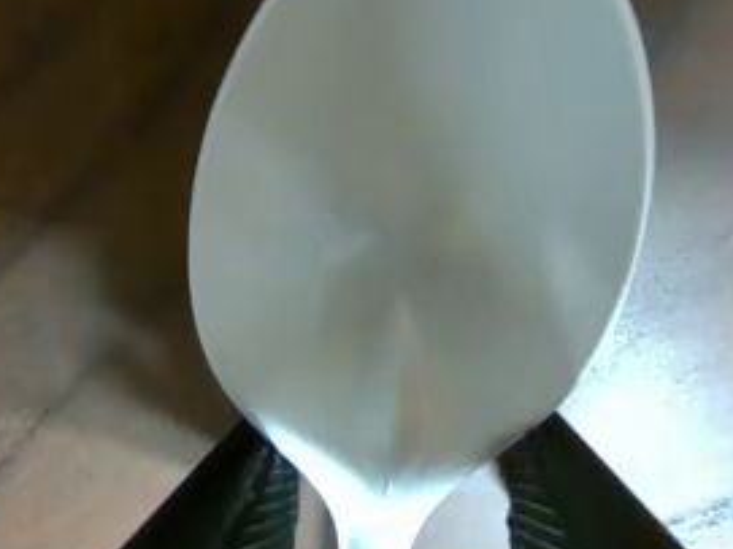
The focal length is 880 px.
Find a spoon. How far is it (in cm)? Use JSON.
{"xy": [423, 190], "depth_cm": 7.6}
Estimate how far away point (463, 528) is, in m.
0.101
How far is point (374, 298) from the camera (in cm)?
7.9
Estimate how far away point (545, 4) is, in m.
0.070
